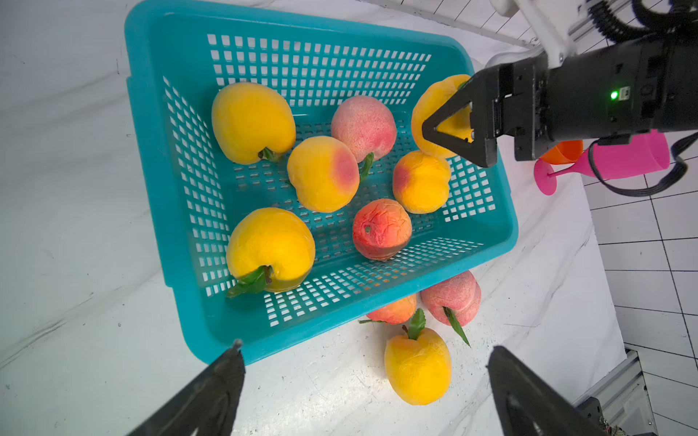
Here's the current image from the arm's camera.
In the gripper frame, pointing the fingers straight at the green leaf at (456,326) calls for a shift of 118mm right and 153mm down.
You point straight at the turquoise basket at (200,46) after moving 137mm left and 117mm up.
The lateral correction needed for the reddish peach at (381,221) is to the right.
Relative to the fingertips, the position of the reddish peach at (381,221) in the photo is higher.
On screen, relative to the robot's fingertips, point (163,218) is higher.
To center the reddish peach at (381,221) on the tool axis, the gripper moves 26mm right and 35mm down.
